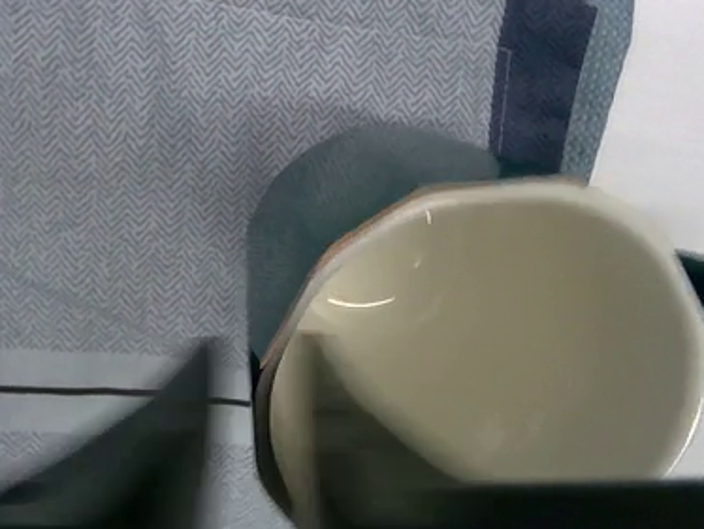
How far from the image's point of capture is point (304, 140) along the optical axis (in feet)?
0.74

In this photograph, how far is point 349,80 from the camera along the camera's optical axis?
224 millimetres

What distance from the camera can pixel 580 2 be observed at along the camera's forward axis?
0.23m

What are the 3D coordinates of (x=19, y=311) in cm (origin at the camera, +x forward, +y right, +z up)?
(22.2, -10.3, -1.5)

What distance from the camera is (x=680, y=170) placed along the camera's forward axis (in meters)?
0.26

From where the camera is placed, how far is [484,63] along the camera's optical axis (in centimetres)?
23.2

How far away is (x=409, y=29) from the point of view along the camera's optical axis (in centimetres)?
22.4

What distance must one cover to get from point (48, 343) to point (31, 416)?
0.085ft

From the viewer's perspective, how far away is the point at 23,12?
0.657 ft

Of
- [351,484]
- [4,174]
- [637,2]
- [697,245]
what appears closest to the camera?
[351,484]

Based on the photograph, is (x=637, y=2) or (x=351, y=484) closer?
(x=351, y=484)

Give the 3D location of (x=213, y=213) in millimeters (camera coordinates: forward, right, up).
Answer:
(226, -43, 16)

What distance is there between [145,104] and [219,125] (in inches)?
0.88

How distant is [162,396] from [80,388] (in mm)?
143

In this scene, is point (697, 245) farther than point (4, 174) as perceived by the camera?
Yes

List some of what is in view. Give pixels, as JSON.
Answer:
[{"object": "teal mug", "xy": [507, 324]}]

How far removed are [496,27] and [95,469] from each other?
0.19 metres

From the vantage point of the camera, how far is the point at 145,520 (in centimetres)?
6.0
